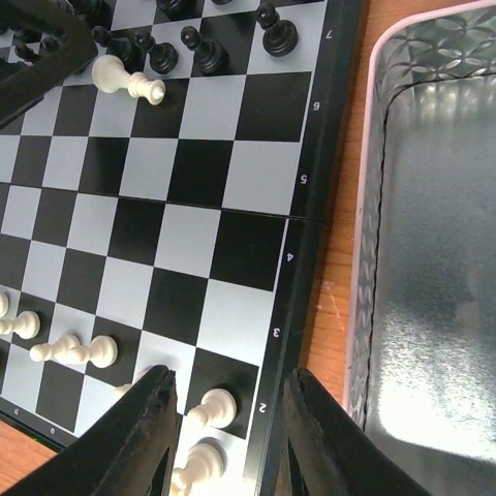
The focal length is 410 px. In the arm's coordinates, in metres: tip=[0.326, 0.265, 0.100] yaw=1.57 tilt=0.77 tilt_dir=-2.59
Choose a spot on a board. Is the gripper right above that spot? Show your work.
Board: pixel (162, 227)
Spot straight below the gripper: (329, 349)
Error right in the picture ~ -0.075 m
Error up in the picture ~ 0.057 m
Picture right, in the arm's axes = (cos(yaw), sin(yaw)) = (cos(1.57), sin(1.57)) = (0.001, 1.000)
Picture up, in the arm's axes = (-sin(yaw), cos(yaw)) = (-1.000, 0.001)
Move = error right * picture right + error up * picture up = -0.075 * (0.001, 1.000) + 0.057 * (-1.000, 0.001) = (-0.057, -0.075) m
Goal = tip + move = (0.326, 0.265) + (-0.057, -0.075) = (0.269, 0.190) m
Distance to move = sqrt((-0.057)**2 + (-0.075)**2) = 0.094 m
Lined up (within 0.02 m)? 0.094 >= 0.02, so no
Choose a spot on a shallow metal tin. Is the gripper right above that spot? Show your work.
Shallow metal tin: pixel (452, 381)
Spot straight below the gripper: (329, 349)
Error right in the picture ~ 0.045 m
Error up in the picture ~ -0.010 m
Picture right, in the arm's axes = (cos(yaw), sin(yaw)) = (cos(1.57), sin(1.57)) = (0.001, 1.000)
Picture up, in the arm's axes = (-sin(yaw), cos(yaw)) = (-1.000, 0.001)
Move = error right * picture right + error up * picture up = 0.045 * (0.001, 1.000) + (-0.010) * (-1.000, 0.001) = (0.010, 0.045) m
Goal = tip + move = (0.326, 0.265) + (0.010, 0.045) = (0.336, 0.310) m
Distance to move = sqrt(0.010**2 + 0.045**2) = 0.046 m
Lined up (within 0.02 m)? 0.046 >= 0.02, so no
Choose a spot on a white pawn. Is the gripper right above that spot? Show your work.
White pawn: pixel (110, 76)
Spot straight below the gripper: (329, 349)
Error right in the picture ~ -0.102 m
Error up in the picture ~ 0.139 m
Picture right, in the arm's axes = (cos(yaw), sin(yaw)) = (cos(1.57), sin(1.57)) = (0.001, 1.000)
Picture up, in the arm's axes = (-sin(yaw), cos(yaw)) = (-1.000, 0.001)
Move = error right * picture right + error up * picture up = -0.102 * (0.001, 1.000) + 0.139 * (-1.000, 0.001) = (-0.139, -0.102) m
Goal = tip + move = (0.326, 0.265) + (-0.139, -0.102) = (0.187, 0.163) m
Distance to move = sqrt((-0.139)**2 + (-0.102)**2) = 0.172 m
Lined up (within 0.02 m)? 0.172 >= 0.02, so no
